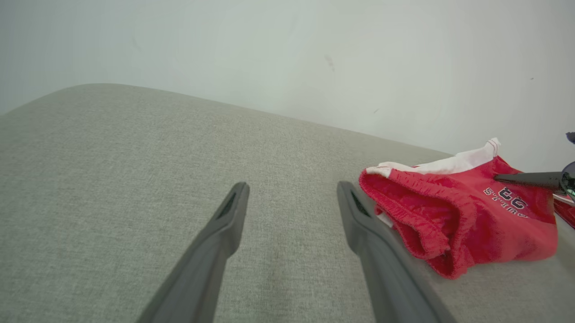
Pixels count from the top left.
Input: How far does the camera sit from the shorts at pixel [449, 215]?
Output: ~6.4 in
Input: Estimate the camera's range to the pale wall at pixel [287, 54].
Output: ~18.7 in
Input: Pixel [84, 220] — depth?
Output: ~5.9 in
Input: How far does pixel [205, 94] lie from the point of view of this shot?
Output: ~20.5 in
Input: distance from the shorts at pixel [449, 215] to the pale wall at pixel [287, 54]?
Output: ~16.8 in
Input: How far does the camera sit from pixel [54, 47]?
Output: ~18.1 in
Input: depth from camera for pixel [227, 155]
Output: ~9.6 in
